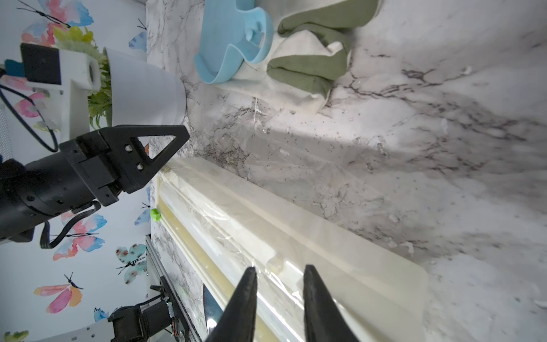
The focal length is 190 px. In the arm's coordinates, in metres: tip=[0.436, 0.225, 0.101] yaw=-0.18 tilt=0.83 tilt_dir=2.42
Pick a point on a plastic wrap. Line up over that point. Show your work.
Plastic wrap: pixel (234, 227)
Spot straight below the gripper: (351, 228)
Offset right in the picture ≈ -0.071 m
Offset up in the picture ≈ 0.000 m
Picture right, in the arm's axes = (cos(yaw), sin(yaw)) = (cos(-0.18), sin(-0.18)) = (0.984, -0.179)
Picture up, in the arm's axes = (-sin(yaw), cos(yaw)) = (0.179, 0.984)
Move = offset right * picture right + offset up * picture up = -0.071 * (0.984, -0.179) + 0.000 * (0.179, 0.984) = (-0.070, 0.013) m
Goal = tip + move = (0.436, 0.225) + (-0.070, 0.013) = (0.366, 0.238) m
Length of the move = sqrt((-0.070)^2 + 0.013^2) = 0.071 m
Lined up before the move (within 0.02 m)? 0.071 >= 0.02, so no
